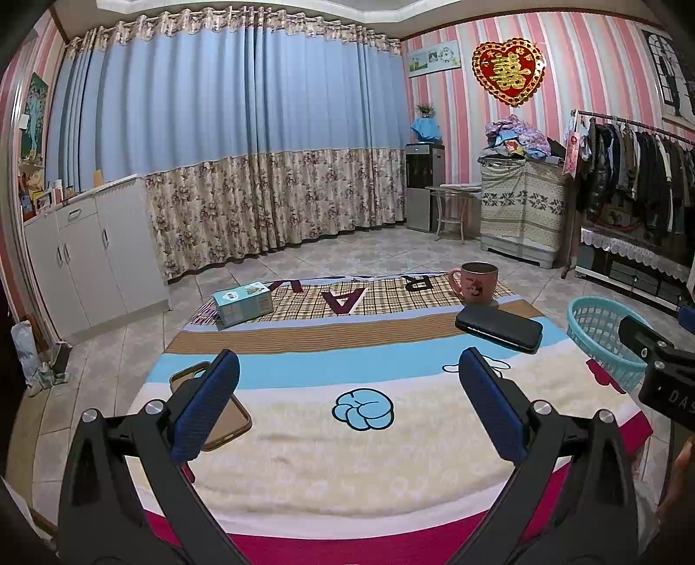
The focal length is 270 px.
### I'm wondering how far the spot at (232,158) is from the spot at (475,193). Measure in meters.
The real-world distance between the spot at (475,193) and the spot at (232,158) is approximately 2.4 meters.

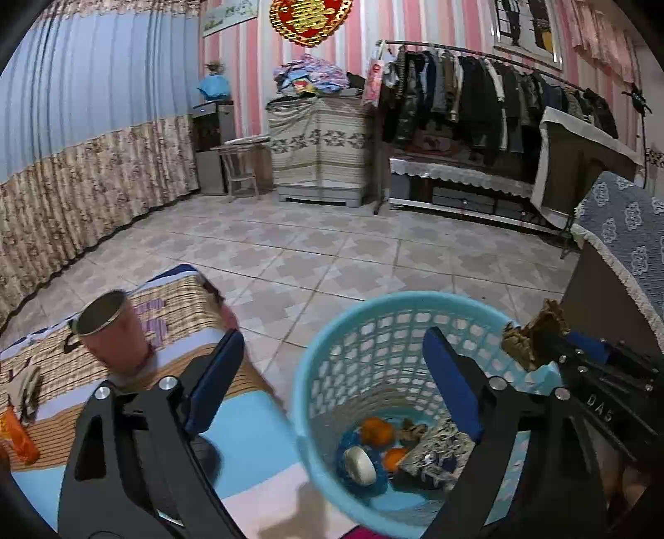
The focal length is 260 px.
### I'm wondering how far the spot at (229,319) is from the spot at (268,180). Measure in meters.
The real-world distance between the spot at (268,180) and the spot at (229,319) is approximately 2.2 meters.

